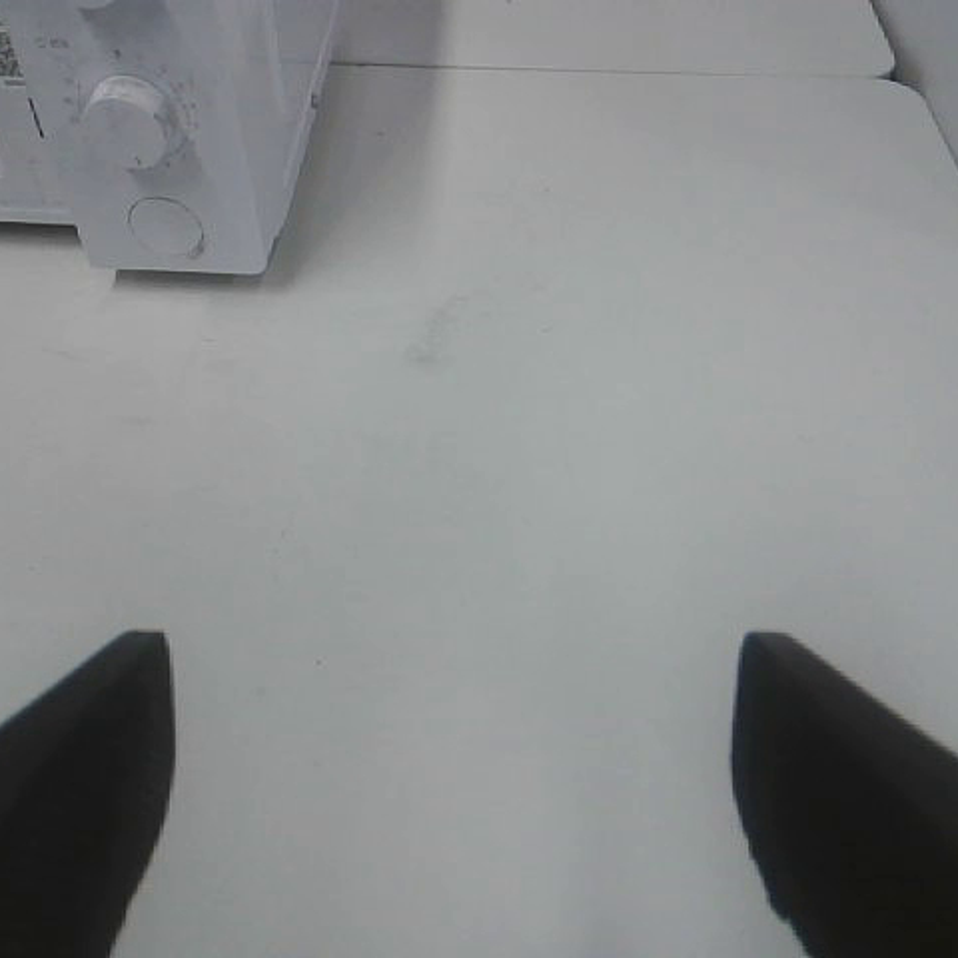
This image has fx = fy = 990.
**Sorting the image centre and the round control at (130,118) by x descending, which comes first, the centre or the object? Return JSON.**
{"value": "the centre"}

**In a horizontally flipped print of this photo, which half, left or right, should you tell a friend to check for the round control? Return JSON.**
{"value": "right"}

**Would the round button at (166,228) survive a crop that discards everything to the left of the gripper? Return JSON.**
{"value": "no"}

